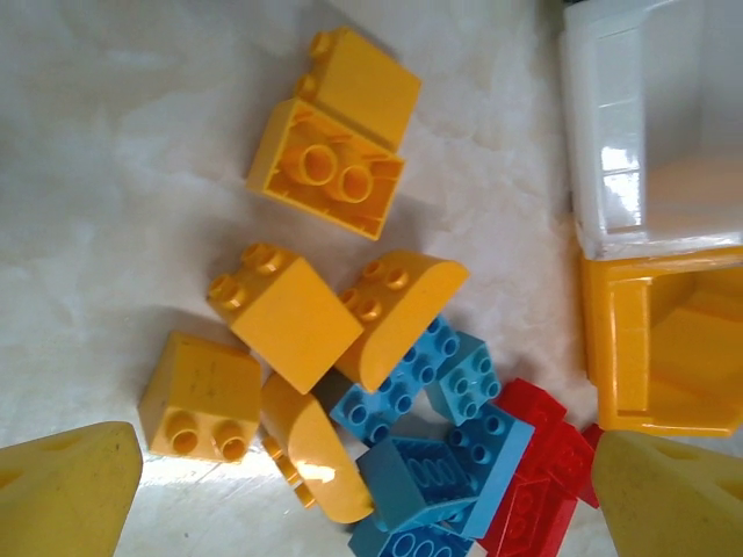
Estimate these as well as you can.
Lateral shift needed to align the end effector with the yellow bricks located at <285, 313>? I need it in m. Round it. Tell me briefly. Probably 0.03 metres to the left.
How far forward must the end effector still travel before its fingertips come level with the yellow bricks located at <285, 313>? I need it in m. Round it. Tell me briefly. Around 0.06 metres to go.
